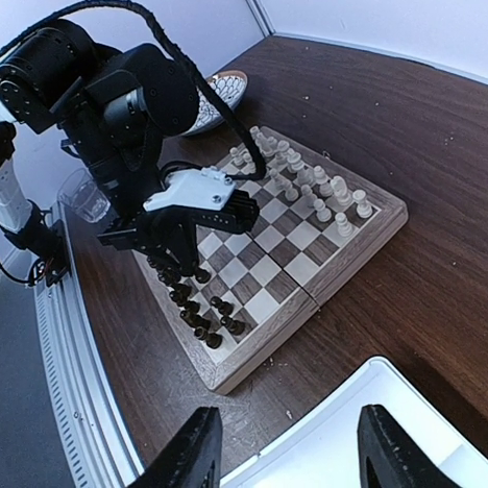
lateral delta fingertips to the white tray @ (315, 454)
Right by 1.0in
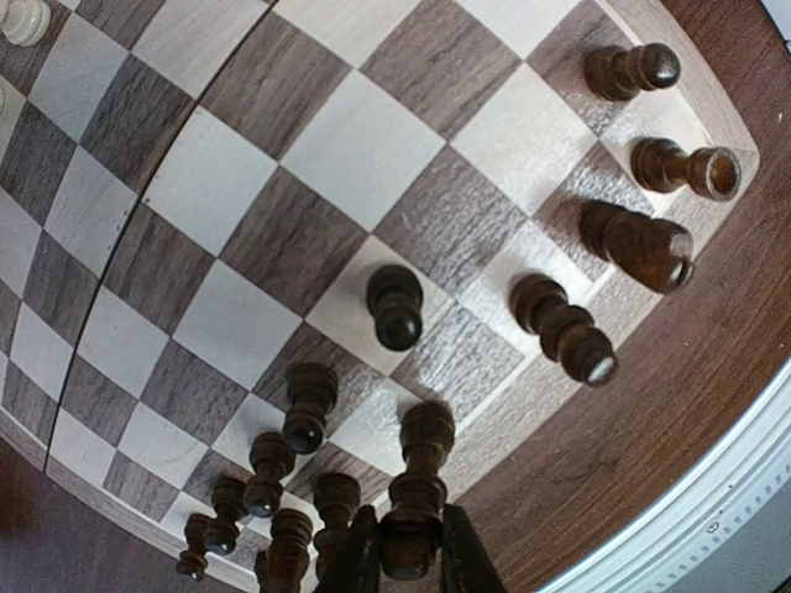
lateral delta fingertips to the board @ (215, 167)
Left by 2.0in
